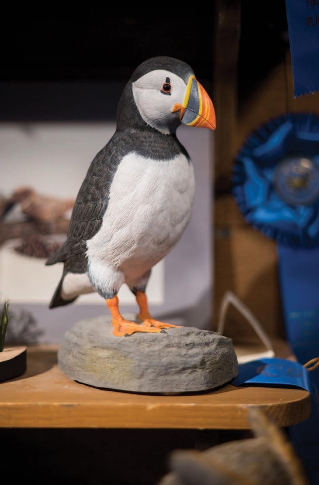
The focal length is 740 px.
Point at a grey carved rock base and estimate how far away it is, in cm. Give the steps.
Pixel: (147, 359)
Edge pixels: (57, 354), (237, 364)
Size in the image = sqrt((237 - 57)^2 + (364 - 354)^2) = 180 px
True size ≈ 15.4 cm
Distance from the camera = focal length * true size / size in the image = 740 * 15.4 / 180 = 63.3 cm
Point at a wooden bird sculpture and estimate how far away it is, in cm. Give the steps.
Pixel: (136, 192)
Edge pixels: (114, 334), (178, 60)
Size in the image = sqrt((178 - 114)^2 + (334 - 60)^2) = 281 px
True size ≈ 25.0 cm
Distance from the camera = focal length * true size / size in the image = 740 * 25.0 / 281 = 65.8 cm
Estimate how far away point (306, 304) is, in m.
0.88
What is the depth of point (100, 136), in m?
0.87
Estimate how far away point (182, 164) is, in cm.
66.0
